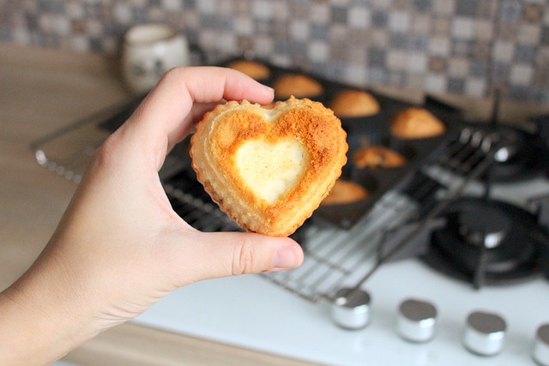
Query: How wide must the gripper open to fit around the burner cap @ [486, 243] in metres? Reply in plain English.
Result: Just about 0.087m.
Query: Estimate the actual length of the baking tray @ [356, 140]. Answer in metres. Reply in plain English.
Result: Roughly 0.308m at its longest.
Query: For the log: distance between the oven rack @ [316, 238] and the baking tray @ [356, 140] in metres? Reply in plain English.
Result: Roughly 0.095m in a straight line.
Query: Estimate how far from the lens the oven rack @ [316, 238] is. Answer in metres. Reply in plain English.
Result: Estimated at 0.819m.
